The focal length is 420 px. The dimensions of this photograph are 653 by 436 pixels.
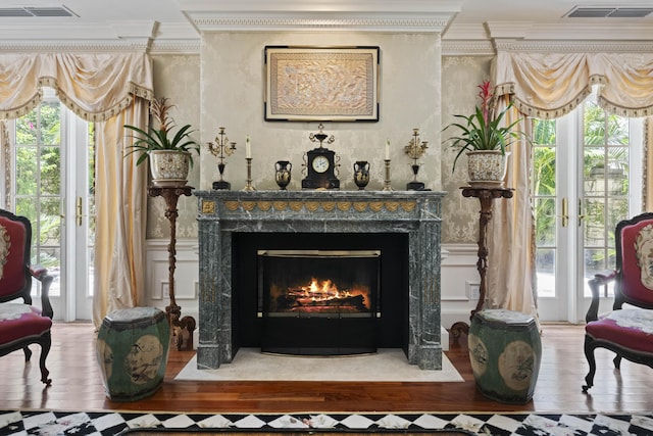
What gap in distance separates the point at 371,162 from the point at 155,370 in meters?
2.19

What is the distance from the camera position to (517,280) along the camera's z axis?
3.88m

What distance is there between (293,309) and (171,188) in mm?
1406

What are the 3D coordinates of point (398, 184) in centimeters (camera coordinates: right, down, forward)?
(59, -28, 345)

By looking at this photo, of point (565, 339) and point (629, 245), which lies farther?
point (565, 339)

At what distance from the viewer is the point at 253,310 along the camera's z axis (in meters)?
3.46

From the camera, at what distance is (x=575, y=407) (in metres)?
2.51

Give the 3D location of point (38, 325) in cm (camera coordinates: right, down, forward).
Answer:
(-187, 70, 272)

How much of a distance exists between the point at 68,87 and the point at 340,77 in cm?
256

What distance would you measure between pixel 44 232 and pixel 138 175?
48.1 inches

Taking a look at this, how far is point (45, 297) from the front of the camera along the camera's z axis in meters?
3.02

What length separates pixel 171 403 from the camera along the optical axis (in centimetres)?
255

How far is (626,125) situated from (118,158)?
4.96 meters

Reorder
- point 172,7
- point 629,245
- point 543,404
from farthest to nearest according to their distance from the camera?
1. point 172,7
2. point 629,245
3. point 543,404

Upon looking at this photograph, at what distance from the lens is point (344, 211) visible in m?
3.11

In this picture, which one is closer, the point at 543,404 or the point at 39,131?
the point at 543,404

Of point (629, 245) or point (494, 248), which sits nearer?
point (629, 245)

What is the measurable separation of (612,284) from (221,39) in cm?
449

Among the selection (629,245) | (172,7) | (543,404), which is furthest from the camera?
(172,7)

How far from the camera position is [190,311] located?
402 centimetres

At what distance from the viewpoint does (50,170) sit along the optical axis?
13.8 feet

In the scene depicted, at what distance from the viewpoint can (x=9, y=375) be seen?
2.94m

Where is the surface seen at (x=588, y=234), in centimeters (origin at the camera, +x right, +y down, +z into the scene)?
(262, 16, 418)
